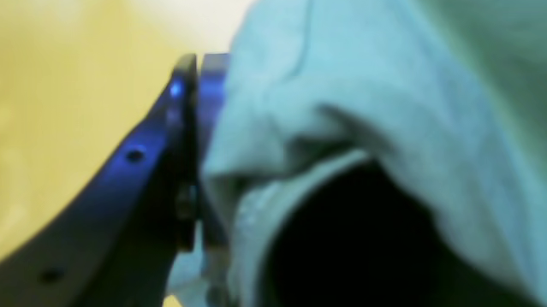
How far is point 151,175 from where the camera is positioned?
8.0 centimetres

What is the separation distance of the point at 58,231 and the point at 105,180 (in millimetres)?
14

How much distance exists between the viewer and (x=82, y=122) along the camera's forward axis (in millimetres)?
256

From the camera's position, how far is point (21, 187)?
0.256 metres

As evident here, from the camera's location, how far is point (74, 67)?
0.876ft

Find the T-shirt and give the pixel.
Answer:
[494,85]

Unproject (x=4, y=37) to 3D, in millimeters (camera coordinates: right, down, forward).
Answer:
(-177, -76, 288)

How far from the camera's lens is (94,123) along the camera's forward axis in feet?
0.832

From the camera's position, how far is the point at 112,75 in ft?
0.848

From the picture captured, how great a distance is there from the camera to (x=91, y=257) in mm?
60

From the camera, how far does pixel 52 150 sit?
0.257 m

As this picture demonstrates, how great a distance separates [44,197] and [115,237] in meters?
0.213

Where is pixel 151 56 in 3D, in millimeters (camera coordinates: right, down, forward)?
(-69, -54, 255)
